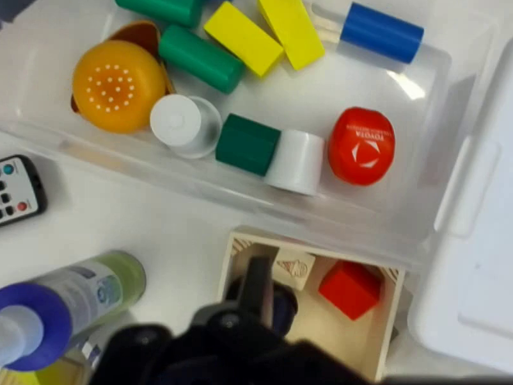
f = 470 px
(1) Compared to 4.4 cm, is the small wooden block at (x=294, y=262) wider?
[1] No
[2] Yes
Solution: 1
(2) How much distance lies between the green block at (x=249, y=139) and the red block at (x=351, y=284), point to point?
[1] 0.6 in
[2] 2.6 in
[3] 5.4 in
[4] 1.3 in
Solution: 3
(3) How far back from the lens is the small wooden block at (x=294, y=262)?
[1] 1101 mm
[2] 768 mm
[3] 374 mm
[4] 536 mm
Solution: 3
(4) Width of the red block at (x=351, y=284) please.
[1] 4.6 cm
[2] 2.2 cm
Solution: 1
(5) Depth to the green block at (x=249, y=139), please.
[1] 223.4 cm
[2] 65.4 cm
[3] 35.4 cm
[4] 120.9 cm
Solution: 3
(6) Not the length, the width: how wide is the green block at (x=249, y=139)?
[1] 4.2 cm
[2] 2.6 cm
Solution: 1
